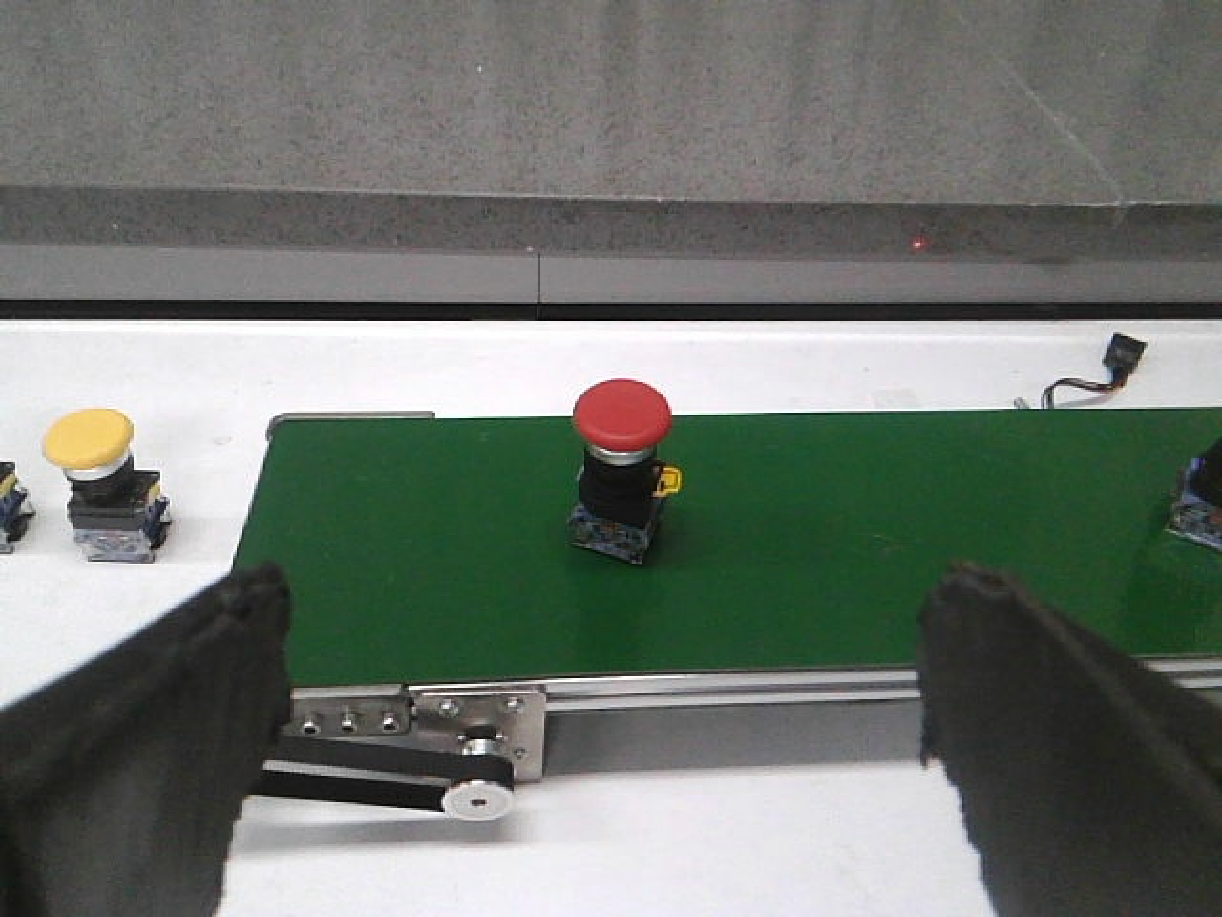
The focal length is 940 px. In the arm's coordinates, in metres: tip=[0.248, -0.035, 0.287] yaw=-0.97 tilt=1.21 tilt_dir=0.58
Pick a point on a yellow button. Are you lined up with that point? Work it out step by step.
Yellow button: pixel (90, 438)
Spot straight below the gripper: below the image
Gap right in the image: about -0.221 m
Gap up in the image: about 0.254 m
Image right, in the arm's axes = (cos(yaw), sin(yaw)) = (cos(-0.97), sin(-0.97)) = (0.565, -0.825)
Image up, in the arm's axes = (-sin(yaw), cos(yaw)) = (0.825, 0.565)
Move = gap right * image right + gap up * image up = -0.221 * (0.565, -0.825) + 0.254 * (0.825, 0.565) = (0.085, 0.326) m
Goal = tip + move = (0.248, -0.035) + (0.085, 0.326) = (0.333, 0.291) m
Distance to move = sqrt(0.085^2 + 0.326^2) = 0.337 m
Lined up (within 0.02 m)? 0.337 >= 0.02, so no
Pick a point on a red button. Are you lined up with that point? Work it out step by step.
Red button: pixel (621, 415)
Spot straight below the gripper: below the image
Gap right in the image: about 0.015 m
Gap up in the image: about 0.209 m
Image right, in the arm's axes = (cos(yaw), sin(yaw)) = (cos(-0.97), sin(-0.97)) = (0.565, -0.825)
Image up, in the arm's axes = (-sin(yaw), cos(yaw)) = (0.825, 0.565)
Move = gap right * image right + gap up * image up = 0.015 * (0.565, -0.825) + 0.209 * (0.825, 0.565) = (0.181, 0.106) m
Goal = tip + move = (0.248, -0.035) + (0.181, 0.106) = (0.429, 0.071) m
Distance to move = sqrt(0.181^2 + 0.106^2) = 0.210 m
Lined up (within 0.02 m)? 0.210 >= 0.02, so no
